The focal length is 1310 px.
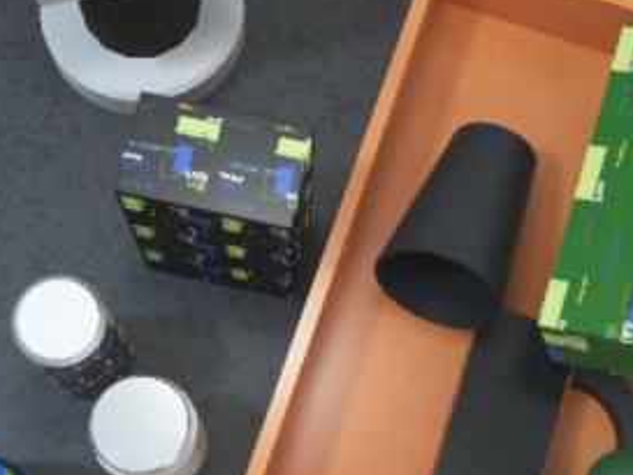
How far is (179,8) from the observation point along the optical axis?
0.845 metres

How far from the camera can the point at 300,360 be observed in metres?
0.790

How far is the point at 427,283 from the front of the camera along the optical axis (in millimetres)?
860

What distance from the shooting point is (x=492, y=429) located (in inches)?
32.10

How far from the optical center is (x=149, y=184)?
2.349ft

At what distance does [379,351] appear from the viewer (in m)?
0.865

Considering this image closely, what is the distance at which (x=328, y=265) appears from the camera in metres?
0.806

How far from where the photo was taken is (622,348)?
76.1 centimetres
